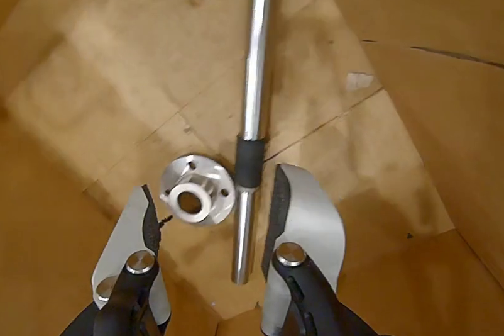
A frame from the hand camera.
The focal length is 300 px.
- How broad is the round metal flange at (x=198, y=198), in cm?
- 5.6 centimeters
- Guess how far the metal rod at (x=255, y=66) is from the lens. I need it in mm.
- 163 millimeters
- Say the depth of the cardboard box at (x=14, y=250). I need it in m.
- 0.182 meters
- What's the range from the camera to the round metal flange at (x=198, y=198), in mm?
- 212 millimeters
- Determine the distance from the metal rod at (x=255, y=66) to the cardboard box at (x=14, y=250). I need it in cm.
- 17.7 centimeters
